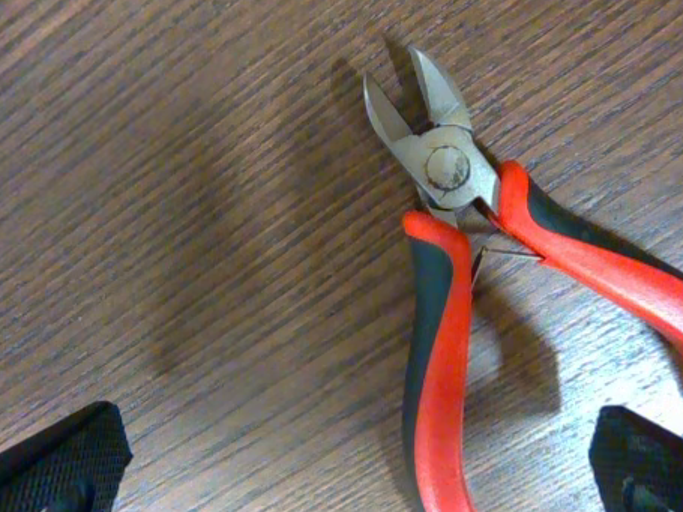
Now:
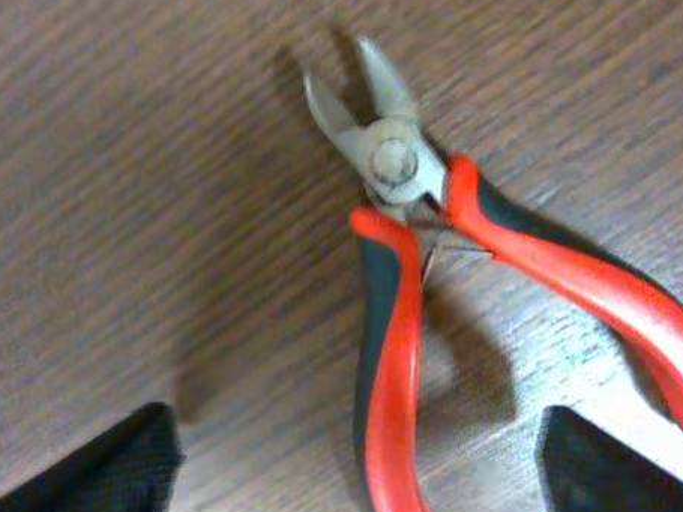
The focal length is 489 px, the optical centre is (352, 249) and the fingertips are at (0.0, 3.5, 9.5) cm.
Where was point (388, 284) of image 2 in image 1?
[439, 285]
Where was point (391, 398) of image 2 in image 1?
[440, 395]
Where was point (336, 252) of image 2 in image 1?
[388, 253]
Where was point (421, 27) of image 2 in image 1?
[474, 38]
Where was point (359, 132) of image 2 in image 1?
[414, 140]
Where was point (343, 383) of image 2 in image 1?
[392, 380]
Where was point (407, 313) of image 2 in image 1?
[458, 313]
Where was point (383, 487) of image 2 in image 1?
[430, 481]
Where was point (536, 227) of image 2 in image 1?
[584, 232]
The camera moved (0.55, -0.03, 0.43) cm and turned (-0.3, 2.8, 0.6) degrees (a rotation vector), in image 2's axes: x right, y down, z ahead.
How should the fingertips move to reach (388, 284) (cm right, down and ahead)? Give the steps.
Match in image 1: (439, 285)
Lens distortion: small
Corrected for the turn = (439, 285) rotated by (0.3, -2.8, -0.6) degrees = (415, 281)
Parallax in x = 415 - 388 = 27 px
Pixels from centre = 415 - 352 = 63 px
Depth = (focal length · move right - pixels from centre · move ahead) / parallax = (489 · 0.55 - 63 · 0.43) / 27 = (268.95 - 27.09) / 27 = 241.86 / 27 = 9.0 cm
Right of the camera = (x - centre x) · depth / focal length = (388 - 352) · 9.0 / 489 = 0.7 cm
Down from the camera = (y - centre y) · depth / focal length = (284 - 249) · 9.0 / 489 = 0.6 cm
From the fingertips = (right, down, depth) - fingertips = (0.7, 0.6, 9.0) - (0.0, 3.5, 9.5) = (0.7, -2.9, -0.5) cm
Is that point where the fingertips would close? no
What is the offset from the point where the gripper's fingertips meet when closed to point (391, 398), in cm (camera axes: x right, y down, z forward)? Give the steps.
Match in image 1: (440, 395)
Lens distortion: small
Corrected for the turn = (440, 395) rotated by (0.3, -2.8, -0.6) degrees = (417, 390)
Parallax in x = 417 - 391 = 26 px
Pixels from centre = 417 - 352 = 65 px
Depth = (focal length · move right - pixels from centre · move ahead) / parallax = (489 · 0.55 - 65 · 0.43) / 26 = (268.95 - 27.95) / 26 = 241 / 26 = 9.3 cm
Right of the camera = (x - centre x) · depth / focal length = (391 - 352) · 9.3 / 489 = 0.7 cm
Down from the camera = (y - centre y) · depth / focal length = (398 - 249) · 9.3 / 489 = 2.8 cm
From the fingertips = (right, down, depth) - fingertips = (0.7, 2.8, 9.3) - (0.0, 3.5, 9.5) = (0.7, -0.7, -0.2) cm
Is that point where the fingertips would close? yes
